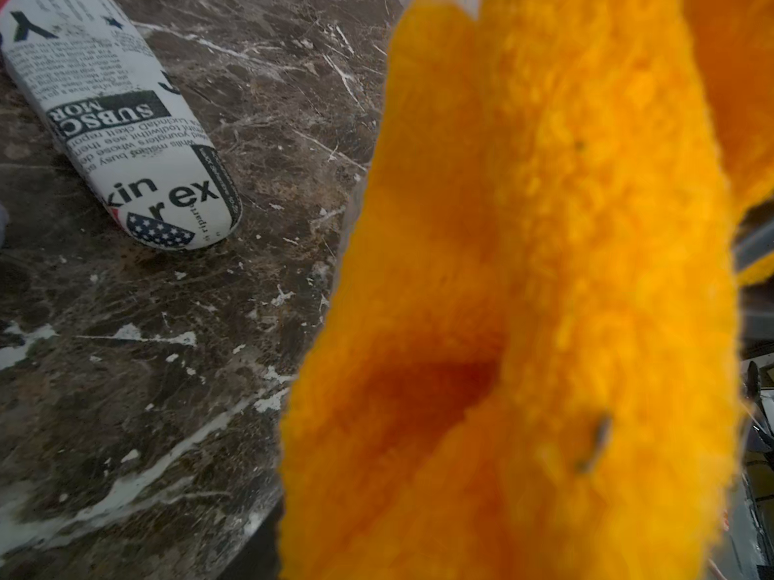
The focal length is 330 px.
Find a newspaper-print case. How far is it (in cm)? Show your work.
Location: (122, 127)
Opposite edges: (57, 145), (165, 74)
Apparent size = sqrt((165 - 57)^2 + (145 - 74)^2) = 129 px
True size: about 6.2 cm
Distance = focal length * true size / apparent size = 330 * 6.2 / 129 = 15.9 cm
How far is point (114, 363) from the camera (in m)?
0.149
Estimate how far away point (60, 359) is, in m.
0.139
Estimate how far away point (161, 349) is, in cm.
16.2
